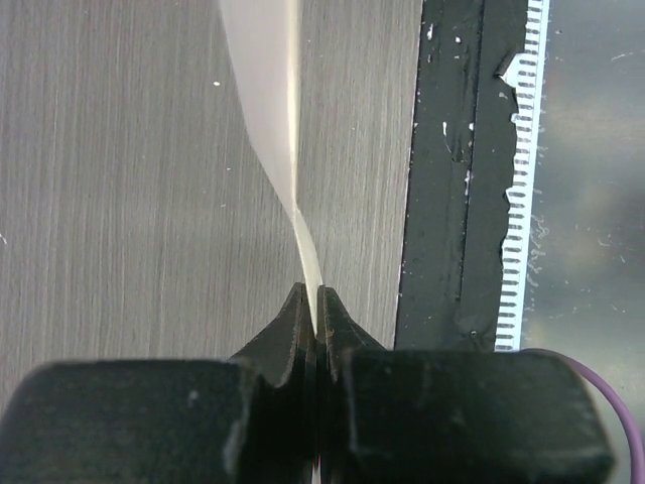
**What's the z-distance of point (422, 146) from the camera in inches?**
Somewhere near 15.2 inches.

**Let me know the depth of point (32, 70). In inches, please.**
Looks like 14.0 inches.

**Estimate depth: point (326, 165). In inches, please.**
Depth: 14.9 inches.

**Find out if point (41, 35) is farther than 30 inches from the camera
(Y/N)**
N.

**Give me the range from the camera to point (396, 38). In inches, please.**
Depth: 15.0 inches.

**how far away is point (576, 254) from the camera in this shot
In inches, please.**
It's 15.6 inches away.

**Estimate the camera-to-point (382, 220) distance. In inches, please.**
15.1 inches from the camera.

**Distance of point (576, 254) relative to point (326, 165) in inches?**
10.6 inches or so.

